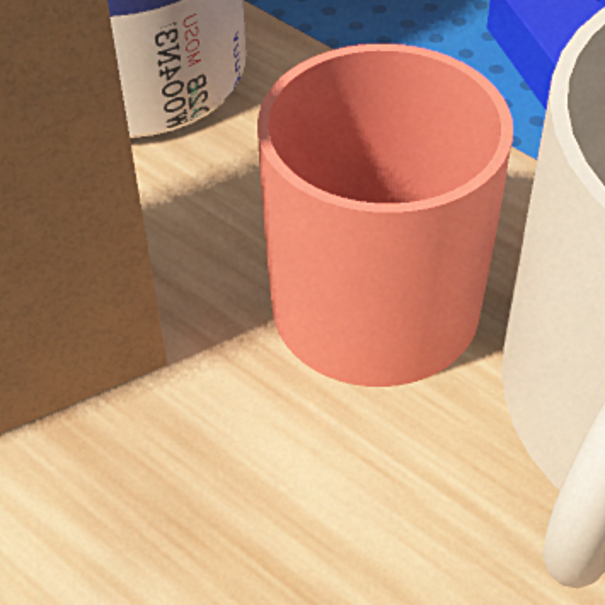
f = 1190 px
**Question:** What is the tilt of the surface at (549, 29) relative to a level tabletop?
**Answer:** 0°.

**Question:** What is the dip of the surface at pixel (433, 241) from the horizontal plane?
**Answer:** 89°.

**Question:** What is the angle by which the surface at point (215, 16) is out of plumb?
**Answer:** 0°.

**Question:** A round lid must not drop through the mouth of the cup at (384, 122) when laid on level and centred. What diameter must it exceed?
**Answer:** 1.9 inches.

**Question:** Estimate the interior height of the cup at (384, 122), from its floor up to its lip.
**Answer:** 2.0 inches.

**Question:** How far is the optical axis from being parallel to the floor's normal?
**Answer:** 41°.

